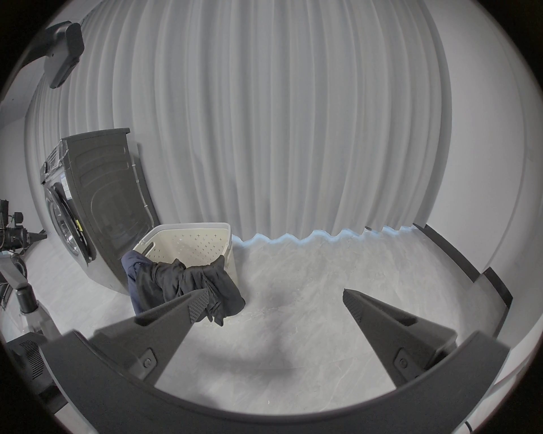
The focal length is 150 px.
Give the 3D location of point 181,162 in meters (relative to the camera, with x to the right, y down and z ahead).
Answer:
(-0.550, -0.334, 0.780)

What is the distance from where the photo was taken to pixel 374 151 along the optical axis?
75.3 cm

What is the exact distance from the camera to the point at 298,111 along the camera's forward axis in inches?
25.73

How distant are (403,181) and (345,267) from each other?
772 millimetres

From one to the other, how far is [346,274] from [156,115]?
1.487 meters

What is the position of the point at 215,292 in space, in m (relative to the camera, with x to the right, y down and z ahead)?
(-0.156, 0.207, 0.364)

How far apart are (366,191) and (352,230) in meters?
0.323

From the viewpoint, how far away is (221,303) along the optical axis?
367 millimetres

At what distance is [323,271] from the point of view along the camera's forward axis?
30.88 inches

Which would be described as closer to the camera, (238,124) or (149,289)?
(149,289)

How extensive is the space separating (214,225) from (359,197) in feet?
3.003

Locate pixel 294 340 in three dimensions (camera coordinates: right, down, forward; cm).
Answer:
(8.9, 48.5, 47.0)

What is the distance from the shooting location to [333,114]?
0.660 metres

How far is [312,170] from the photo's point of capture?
0.784 metres

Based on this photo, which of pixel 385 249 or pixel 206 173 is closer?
pixel 206 173

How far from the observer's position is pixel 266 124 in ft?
2.276

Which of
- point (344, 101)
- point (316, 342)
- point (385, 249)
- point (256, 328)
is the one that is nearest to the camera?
point (316, 342)

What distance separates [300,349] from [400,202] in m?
1.206

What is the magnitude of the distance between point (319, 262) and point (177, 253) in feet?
2.578

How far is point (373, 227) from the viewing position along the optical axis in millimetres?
1048

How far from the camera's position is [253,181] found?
855 millimetres

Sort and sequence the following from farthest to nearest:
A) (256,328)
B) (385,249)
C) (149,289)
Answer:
(385,249) → (256,328) → (149,289)

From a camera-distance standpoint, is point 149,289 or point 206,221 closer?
point 149,289
